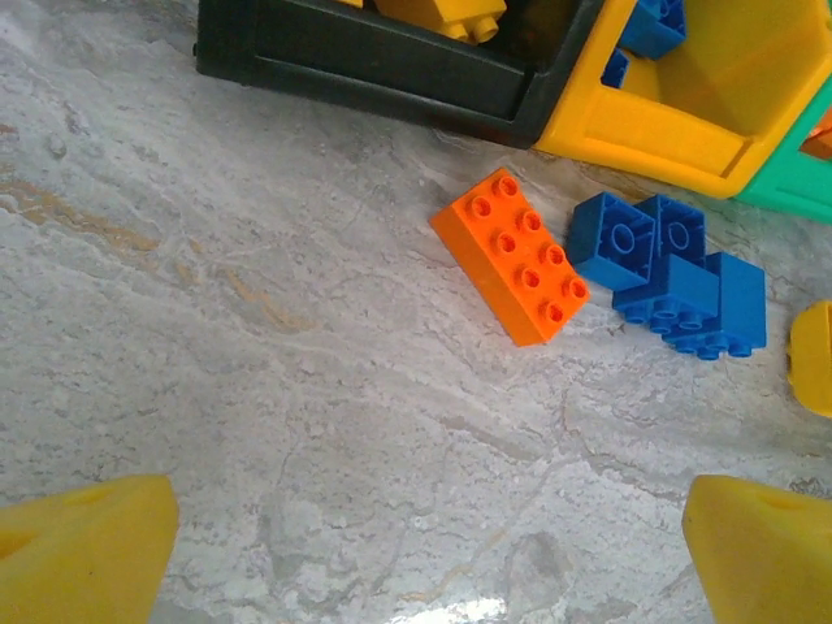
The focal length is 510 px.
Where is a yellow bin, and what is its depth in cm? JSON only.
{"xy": [694, 120], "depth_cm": 21.4}
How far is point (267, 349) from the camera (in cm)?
16.6
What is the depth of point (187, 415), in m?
0.153
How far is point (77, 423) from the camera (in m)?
0.140
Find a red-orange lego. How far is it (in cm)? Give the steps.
Location: (495, 234)
Opposite edges: (467, 193), (561, 327)
Apparent size = √((561 - 467)² + (327 - 193)²) = 164 px
True size ≈ 6.1 cm
Depth = focal length · true size / apparent size = 510 · 6.1 / 164 = 19.0 cm
